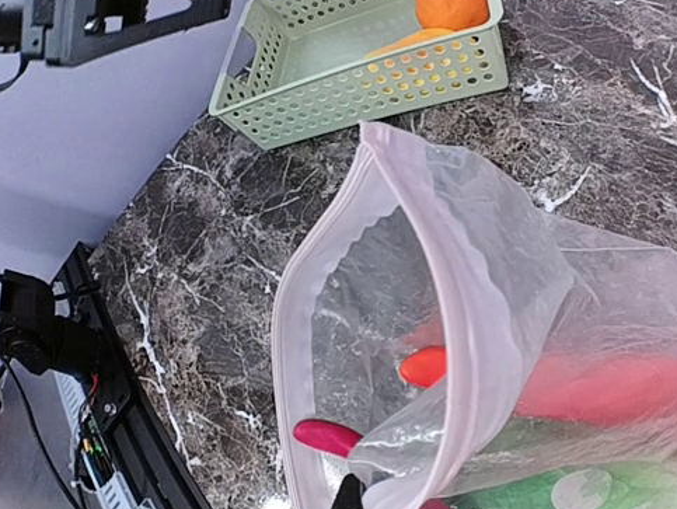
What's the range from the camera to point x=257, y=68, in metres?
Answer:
0.523 metres
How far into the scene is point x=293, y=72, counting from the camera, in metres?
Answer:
0.553 metres
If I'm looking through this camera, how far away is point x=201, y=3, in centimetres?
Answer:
20.2 centimetres
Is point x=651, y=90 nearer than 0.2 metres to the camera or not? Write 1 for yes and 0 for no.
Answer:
0
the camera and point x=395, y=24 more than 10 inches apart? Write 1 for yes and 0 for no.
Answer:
1
